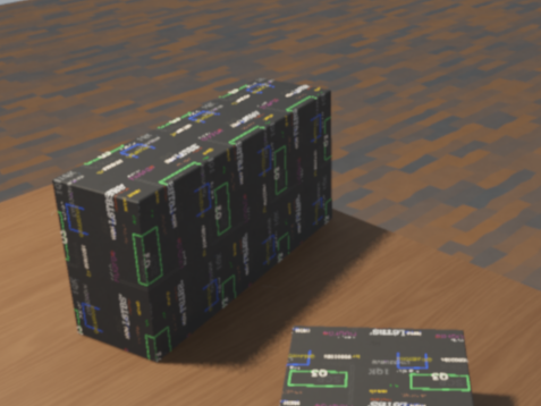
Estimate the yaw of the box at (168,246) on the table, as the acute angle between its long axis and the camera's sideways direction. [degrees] 57
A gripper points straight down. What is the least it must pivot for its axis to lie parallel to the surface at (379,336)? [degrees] 90
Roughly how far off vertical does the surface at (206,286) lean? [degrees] 0
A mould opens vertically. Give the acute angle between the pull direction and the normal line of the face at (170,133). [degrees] 0
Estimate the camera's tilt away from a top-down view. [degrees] 64
